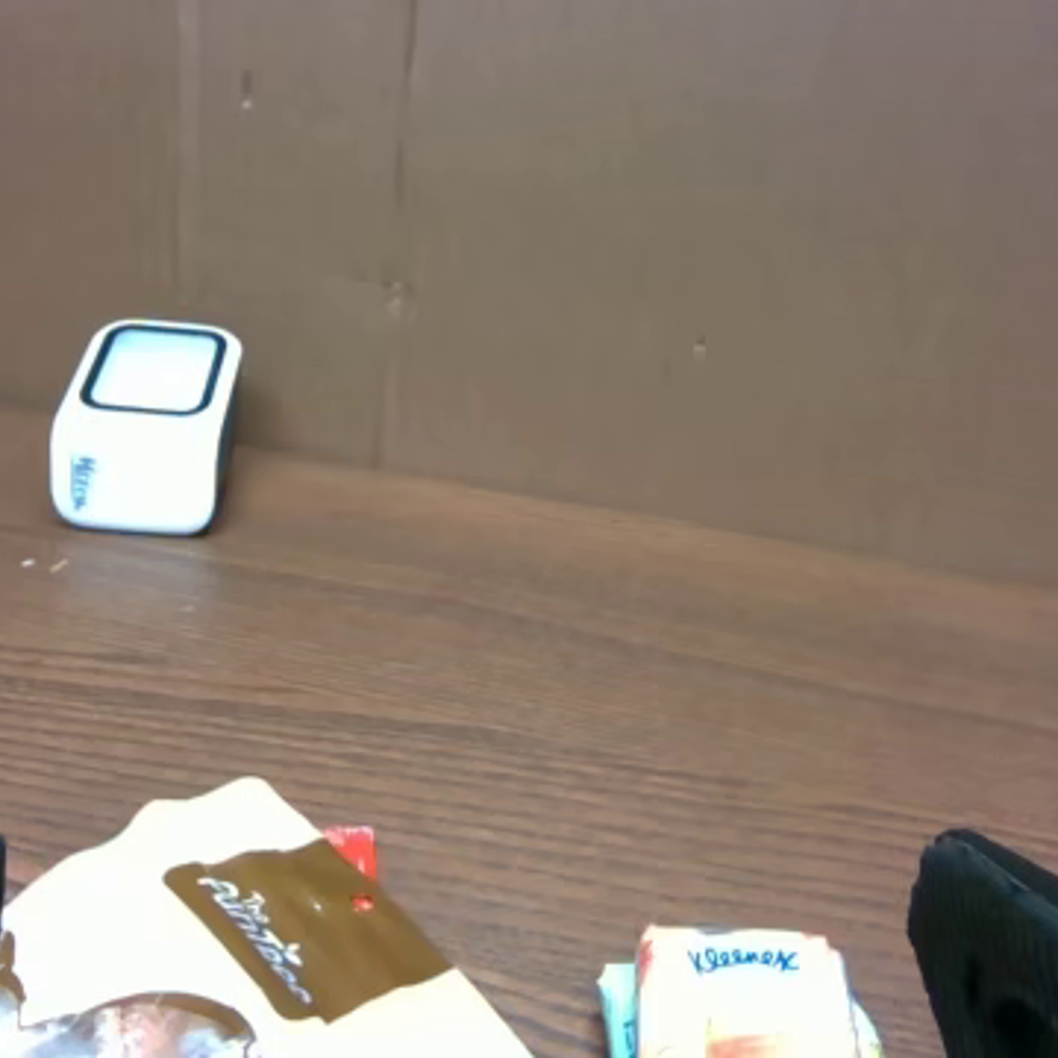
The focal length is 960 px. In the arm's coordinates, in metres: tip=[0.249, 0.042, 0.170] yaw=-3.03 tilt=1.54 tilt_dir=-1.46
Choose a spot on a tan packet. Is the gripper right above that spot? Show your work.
Tan packet: at (207, 941)
Going straight down, the gripper lands: below the picture
Offset right in the picture ~ -0.055 m
Offset up in the picture ~ 0.116 m
Picture right, in the arm's axes = (cos(yaw), sin(yaw)) = (cos(-3.03), sin(-3.03)) = (-0.994, -0.111)
Picture up, in the arm's axes = (-sin(yaw), cos(yaw)) = (0.111, -0.994)
Move = offset right * picture right + offset up * picture up = -0.055 * (-0.994, -0.111) + 0.116 * (0.111, -0.994) = (0.068, -0.109) m
Goal = tip + move = (0.249, 0.042) + (0.068, -0.109) = (0.317, -0.067) m
Distance to move = sqrt(0.068**2 + (-0.109)**2) = 0.128 m
Lined up (within 0.02 m)? 0.128 >= 0.02, so no
